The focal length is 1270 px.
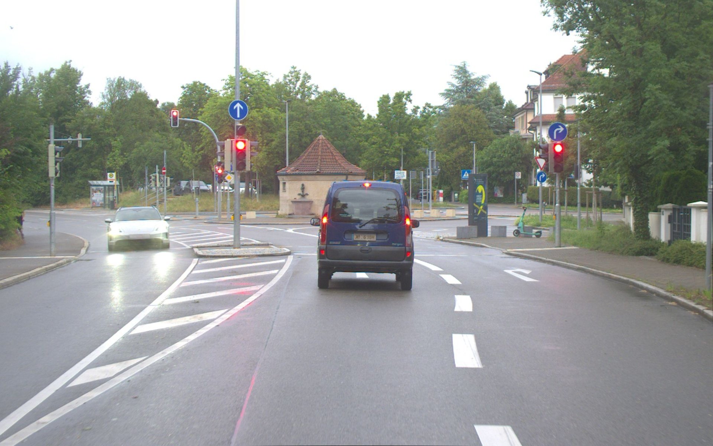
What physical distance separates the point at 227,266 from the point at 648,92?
40.3 ft

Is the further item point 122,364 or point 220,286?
point 220,286

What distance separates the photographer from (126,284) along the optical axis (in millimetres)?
23361

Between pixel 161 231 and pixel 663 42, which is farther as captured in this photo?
pixel 161 231

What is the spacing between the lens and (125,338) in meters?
14.1

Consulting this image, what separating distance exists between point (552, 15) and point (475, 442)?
93.1 feet

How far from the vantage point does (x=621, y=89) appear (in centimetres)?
3491

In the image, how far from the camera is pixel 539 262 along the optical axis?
3110cm

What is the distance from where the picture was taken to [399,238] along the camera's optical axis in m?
20.8

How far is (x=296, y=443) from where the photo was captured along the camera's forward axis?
26.3 feet

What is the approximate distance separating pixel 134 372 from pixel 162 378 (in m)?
0.70

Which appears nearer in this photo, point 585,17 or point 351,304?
point 351,304

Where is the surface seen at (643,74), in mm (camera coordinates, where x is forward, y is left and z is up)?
(30819, -7008, 3464)

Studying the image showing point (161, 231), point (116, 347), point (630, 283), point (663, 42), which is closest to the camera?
point (116, 347)

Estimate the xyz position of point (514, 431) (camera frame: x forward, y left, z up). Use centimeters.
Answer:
(851, -107, -141)

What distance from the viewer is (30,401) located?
9.80 meters

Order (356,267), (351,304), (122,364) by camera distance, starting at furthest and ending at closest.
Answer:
(356,267)
(351,304)
(122,364)

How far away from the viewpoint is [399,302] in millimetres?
18820

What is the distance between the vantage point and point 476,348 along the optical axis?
1326 centimetres

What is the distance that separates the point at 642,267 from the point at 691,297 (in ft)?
27.3

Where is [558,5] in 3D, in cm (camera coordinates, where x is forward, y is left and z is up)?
(3238, -521, 537)

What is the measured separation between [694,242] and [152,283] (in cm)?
1267

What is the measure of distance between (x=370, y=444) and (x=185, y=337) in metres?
6.47
